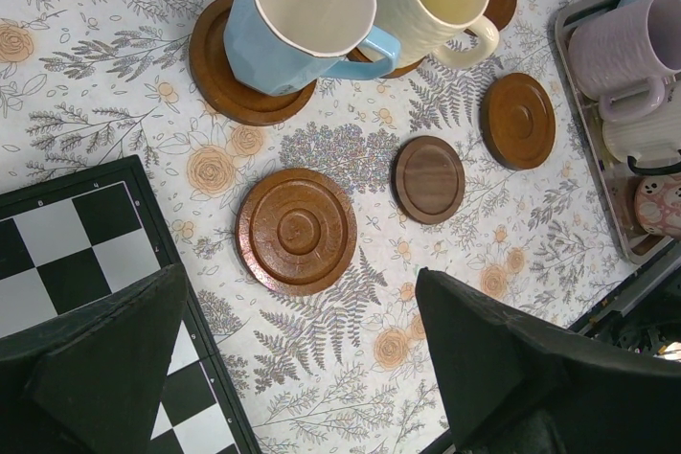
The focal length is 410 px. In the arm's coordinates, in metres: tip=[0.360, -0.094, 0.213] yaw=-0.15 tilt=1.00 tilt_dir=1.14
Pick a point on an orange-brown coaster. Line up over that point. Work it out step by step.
Orange-brown coaster: at (296, 224)
Spot straight below the gripper: (209, 267)
Error right in the picture: about 0.074 m
Error up in the picture: about 0.035 m
Picture right, in the arm's axes = (cos(yaw), sin(yaw)) = (cos(-0.15), sin(-0.15)) = (0.989, -0.149)
Picture up, in the arm's axes = (-sin(yaw), cos(yaw)) = (0.149, 0.989)
Move = error right * picture right + error up * picture up = 0.074 * (0.989, -0.149) + 0.035 * (0.149, 0.989) = (0.078, 0.024) m
Target = tip + move = (0.360, -0.094) + (0.078, 0.024) = (0.438, -0.070) m
Length of the move = sqrt(0.078^2 + 0.024^2) = 0.082 m
Lined up already (within 0.02 m)? 0.082 >= 0.02, so no
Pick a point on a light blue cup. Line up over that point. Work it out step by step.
Light blue cup: at (305, 18)
Spot straight below the gripper: (209, 267)
Error right in the picture: about 0.053 m
Error up in the picture: about 0.180 m
Picture right, in the arm's axes = (cos(yaw), sin(yaw)) = (cos(-0.15), sin(-0.15)) = (0.989, -0.149)
Picture up, in the arm's axes = (-sin(yaw), cos(yaw)) = (0.149, 0.989)
Move = error right * picture right + error up * picture up = 0.053 * (0.989, -0.149) + 0.180 * (0.149, 0.989) = (0.079, 0.170) m
Target = tip + move = (0.360, -0.094) + (0.079, 0.170) = (0.439, 0.076) m
Length of the move = sqrt(0.079^2 + 0.170^2) = 0.187 m
Lined up already (within 0.02 m)? 0.187 >= 0.02, so no
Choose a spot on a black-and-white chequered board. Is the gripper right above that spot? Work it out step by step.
Black-and-white chequered board: at (20, 257)
Spot straight below the gripper: (209, 267)
Error right in the picture: about -0.125 m
Error up in the picture: about 0.007 m
Picture right, in the arm's axes = (cos(yaw), sin(yaw)) = (cos(-0.15), sin(-0.15)) = (0.989, -0.149)
Picture up, in the arm's axes = (-sin(yaw), cos(yaw)) = (0.149, 0.989)
Move = error right * picture right + error up * picture up = -0.125 * (0.989, -0.149) + 0.007 * (0.149, 0.989) = (-0.123, 0.026) m
Target = tip + move = (0.360, -0.094) + (-0.123, 0.026) = (0.237, -0.068) m
Length of the move = sqrt((-0.123)^2 + 0.026^2) = 0.126 m
Lined up (within 0.02 m)? 0.126 >= 0.02, so no
